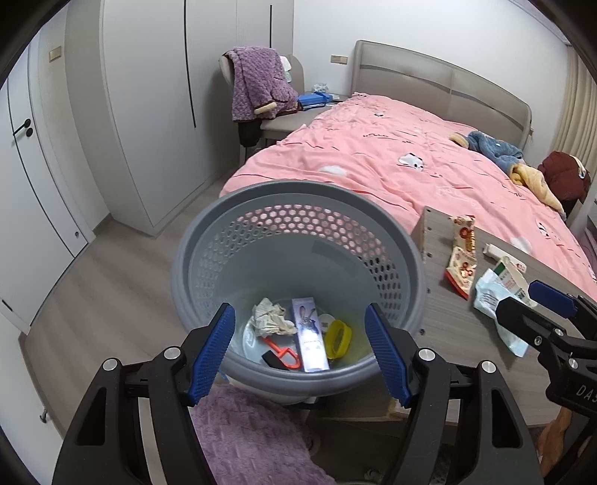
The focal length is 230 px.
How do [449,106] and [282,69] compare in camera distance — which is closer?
[282,69]

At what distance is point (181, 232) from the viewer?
1.19 metres

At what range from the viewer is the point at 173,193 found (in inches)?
46.87

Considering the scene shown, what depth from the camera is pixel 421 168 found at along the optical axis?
613mm

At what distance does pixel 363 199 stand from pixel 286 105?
4.022 feet

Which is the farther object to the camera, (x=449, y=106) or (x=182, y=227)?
(x=449, y=106)

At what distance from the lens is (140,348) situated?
73.3 cm

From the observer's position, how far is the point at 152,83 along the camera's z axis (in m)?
0.70

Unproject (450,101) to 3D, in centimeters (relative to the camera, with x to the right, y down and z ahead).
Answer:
(137.3, -139.7, 139.7)

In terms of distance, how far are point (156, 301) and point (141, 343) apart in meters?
0.21

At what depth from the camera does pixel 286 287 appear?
1.432 feet

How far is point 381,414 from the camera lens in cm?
16.9

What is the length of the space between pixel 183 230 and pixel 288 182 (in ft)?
3.62

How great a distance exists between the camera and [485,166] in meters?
0.74

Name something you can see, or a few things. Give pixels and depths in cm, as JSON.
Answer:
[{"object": "grey perforated bin", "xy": [209, 239], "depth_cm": 26.4}, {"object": "pink cover", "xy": [410, 157], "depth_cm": 63.7}, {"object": "pale blue wrapper", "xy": [489, 295], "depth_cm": 19.7}, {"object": "purple rug", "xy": [243, 440], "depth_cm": 20.8}, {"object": "red-and-cream snack wrapper", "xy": [463, 261], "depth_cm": 24.2}, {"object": "purple robe", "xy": [258, 86], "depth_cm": 93.6}]

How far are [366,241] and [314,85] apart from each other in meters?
2.32

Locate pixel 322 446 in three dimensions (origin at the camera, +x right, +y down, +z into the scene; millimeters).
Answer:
(71, 598, 531)

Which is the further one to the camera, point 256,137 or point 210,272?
point 256,137
